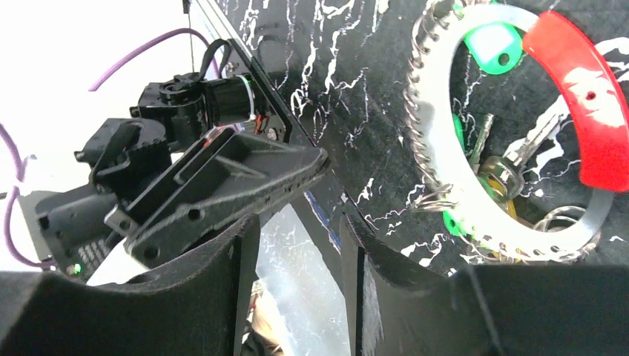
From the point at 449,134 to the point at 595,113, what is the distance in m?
0.066

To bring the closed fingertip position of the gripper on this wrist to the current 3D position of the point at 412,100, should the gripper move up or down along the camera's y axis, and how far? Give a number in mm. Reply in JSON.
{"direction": "up", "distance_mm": 67}

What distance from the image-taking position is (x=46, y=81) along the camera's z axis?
586mm

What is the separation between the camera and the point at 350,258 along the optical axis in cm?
10.5

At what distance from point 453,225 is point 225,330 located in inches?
6.71

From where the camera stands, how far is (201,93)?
0.390 m

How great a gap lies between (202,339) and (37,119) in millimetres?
371

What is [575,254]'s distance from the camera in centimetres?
15.0

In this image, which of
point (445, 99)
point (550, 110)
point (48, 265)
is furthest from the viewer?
point (48, 265)

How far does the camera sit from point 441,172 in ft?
0.624

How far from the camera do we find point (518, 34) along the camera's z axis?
153 millimetres

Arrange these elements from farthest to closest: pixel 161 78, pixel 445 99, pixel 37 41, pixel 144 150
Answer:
pixel 161 78 > pixel 37 41 > pixel 144 150 > pixel 445 99

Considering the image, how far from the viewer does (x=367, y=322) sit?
0.078 meters

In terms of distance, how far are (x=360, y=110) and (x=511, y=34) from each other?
0.130 metres

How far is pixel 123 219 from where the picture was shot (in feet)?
0.610

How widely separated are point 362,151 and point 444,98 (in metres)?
0.108

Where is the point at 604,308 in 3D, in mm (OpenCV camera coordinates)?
(28, 12, 31)

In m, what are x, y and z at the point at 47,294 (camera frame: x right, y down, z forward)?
(-0.028, 0.012, 0.034)

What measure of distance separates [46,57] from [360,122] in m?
0.612

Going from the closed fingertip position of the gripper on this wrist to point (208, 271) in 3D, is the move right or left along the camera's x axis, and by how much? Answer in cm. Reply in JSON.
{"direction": "left", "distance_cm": 1.8}

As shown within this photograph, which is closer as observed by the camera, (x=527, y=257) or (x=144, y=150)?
(x=527, y=257)

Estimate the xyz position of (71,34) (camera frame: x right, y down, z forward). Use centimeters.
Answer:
(-42.6, -25.7, 55.6)

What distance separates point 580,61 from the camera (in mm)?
131

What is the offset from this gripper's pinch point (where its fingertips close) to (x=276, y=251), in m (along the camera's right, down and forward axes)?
(-0.063, 0.110, 0.435)

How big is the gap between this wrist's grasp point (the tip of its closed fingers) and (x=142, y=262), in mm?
95

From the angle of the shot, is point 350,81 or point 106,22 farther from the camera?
point 106,22

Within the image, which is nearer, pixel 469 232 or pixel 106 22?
pixel 469 232
